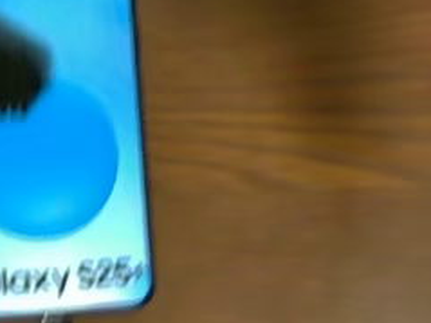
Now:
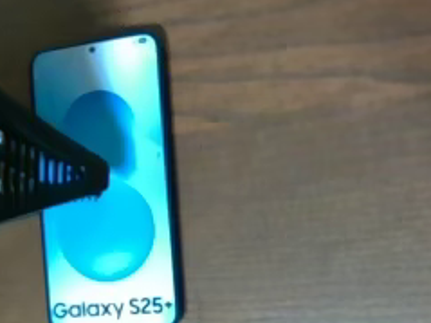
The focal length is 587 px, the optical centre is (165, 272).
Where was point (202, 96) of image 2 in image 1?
[400, 150]
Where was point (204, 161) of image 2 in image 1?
[393, 216]
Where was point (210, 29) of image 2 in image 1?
[417, 85]
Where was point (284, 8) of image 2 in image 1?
out of view
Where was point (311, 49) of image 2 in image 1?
out of view
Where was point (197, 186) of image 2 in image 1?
[381, 240]
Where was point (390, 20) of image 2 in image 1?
out of view
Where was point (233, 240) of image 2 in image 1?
[413, 300]
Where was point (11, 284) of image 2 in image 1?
[174, 306]
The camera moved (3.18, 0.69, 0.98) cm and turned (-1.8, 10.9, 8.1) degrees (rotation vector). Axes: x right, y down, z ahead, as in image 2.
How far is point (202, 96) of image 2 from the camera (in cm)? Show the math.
Same point in image 1: (400, 150)
Lens distortion: small
With the camera's turn undone = (400, 150) rotated by (1.8, -10.9, -8.1) degrees = (260, 115)
Disparity in x = 260 - 202 = 58 px
Pixels from centre = 260 - 165 = 95 px
Depth = (focal length * move right - pixels from centre * move ahead) / disparity = (587 * 3.18 - 95 * 0.98) / 58 = (1866.66 - 93.1) / 58 = 1773.56 / 58 = 30.6 cm
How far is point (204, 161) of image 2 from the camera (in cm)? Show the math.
Same point in image 1: (393, 216)
Lens distortion: small
With the camera's turn undone = (393, 216) rotated by (1.8, -10.9, -8.1) degrees = (262, 178)
Disparity in x = 262 - 204 = 58 px
Pixels from centre = 262 - 165 = 97 px
Depth = (focal length * move right - pixels from centre * move ahead) / disparity = (587 * 3.18 - 97 * 0.98) / 58 = (1866.66 - 95.06) / 58 = 1771.6 / 58 = 30.5 cm
